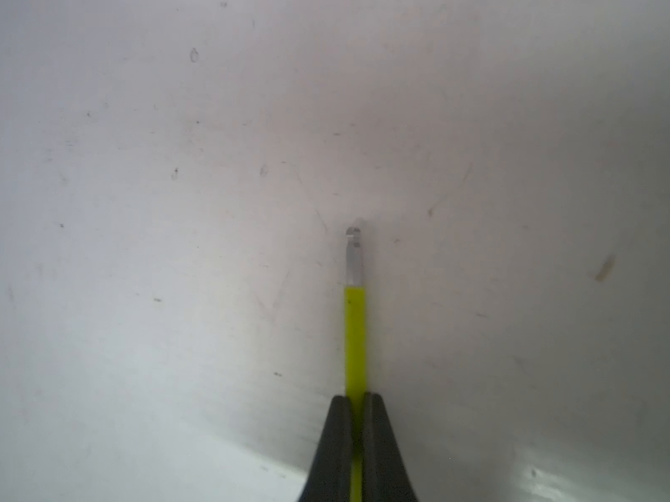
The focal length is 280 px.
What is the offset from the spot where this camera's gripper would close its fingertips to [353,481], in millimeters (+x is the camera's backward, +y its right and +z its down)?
(17, -2, 10)

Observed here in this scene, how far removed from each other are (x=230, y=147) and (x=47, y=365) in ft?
0.358

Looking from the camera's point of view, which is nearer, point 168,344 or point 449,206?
point 449,206

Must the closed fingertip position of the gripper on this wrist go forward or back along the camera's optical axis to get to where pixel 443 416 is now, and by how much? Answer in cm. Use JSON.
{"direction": "back", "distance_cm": 2.2}

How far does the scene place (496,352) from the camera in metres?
0.071

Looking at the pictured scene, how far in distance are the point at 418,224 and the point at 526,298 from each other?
0.107ft

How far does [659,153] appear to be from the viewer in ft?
0.196

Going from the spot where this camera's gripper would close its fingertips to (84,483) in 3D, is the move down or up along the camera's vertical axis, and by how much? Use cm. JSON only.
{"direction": "down", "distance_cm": 3.2}

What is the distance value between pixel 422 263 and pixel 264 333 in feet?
0.173

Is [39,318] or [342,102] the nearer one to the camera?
[342,102]

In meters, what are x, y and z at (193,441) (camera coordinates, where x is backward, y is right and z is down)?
(-0.099, -0.047, 0.060)

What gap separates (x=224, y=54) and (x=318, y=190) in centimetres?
5.4

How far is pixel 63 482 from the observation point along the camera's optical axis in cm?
11.6

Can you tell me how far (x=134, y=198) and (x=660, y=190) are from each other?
153 mm

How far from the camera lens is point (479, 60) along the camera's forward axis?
7.1 centimetres

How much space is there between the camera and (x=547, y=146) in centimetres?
6.7

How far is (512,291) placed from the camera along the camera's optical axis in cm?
7.0

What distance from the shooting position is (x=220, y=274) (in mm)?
96

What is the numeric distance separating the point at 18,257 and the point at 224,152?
0.329 ft

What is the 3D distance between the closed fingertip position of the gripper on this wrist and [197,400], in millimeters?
53

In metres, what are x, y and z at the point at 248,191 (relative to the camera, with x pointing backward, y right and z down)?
(-0.092, -0.027, -0.018)

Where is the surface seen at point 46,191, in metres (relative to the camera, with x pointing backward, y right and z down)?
(-0.118, -0.112, -0.022)

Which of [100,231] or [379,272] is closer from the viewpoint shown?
[379,272]

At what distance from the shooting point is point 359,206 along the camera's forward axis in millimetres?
82

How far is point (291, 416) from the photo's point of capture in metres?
0.087
